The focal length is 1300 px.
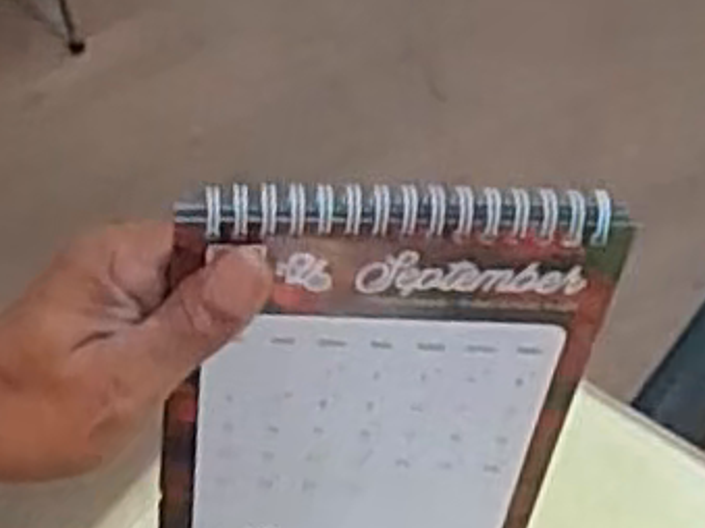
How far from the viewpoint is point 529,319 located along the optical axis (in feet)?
1.417

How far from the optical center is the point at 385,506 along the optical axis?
19.73 inches

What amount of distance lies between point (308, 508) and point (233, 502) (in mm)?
29

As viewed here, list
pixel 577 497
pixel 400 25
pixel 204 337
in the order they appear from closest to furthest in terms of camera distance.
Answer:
pixel 204 337
pixel 577 497
pixel 400 25

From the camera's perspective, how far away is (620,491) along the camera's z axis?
711 millimetres

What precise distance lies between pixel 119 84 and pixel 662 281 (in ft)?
2.993

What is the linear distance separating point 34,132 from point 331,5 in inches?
29.12

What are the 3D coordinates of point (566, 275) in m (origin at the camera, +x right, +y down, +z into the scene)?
(0.066, 0.004, 0.418)

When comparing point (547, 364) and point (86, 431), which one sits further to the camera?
point (547, 364)

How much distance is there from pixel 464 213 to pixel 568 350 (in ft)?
0.233

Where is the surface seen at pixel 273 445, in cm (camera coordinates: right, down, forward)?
(-2.9, 6.6, 47.5)

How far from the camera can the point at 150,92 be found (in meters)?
2.157

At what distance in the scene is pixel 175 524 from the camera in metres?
0.511

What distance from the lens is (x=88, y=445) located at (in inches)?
15.89

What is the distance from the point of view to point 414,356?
444 mm

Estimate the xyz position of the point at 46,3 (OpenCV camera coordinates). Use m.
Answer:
(-0.517, -0.444, 2.195)

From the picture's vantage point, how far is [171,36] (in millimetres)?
2147

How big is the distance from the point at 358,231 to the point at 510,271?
5.0cm

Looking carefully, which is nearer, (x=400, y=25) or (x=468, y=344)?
(x=468, y=344)

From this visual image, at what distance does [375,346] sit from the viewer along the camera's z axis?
439mm

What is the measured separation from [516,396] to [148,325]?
0.134 m

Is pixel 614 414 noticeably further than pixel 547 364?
Yes

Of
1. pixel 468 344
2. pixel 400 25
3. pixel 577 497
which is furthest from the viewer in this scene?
pixel 400 25
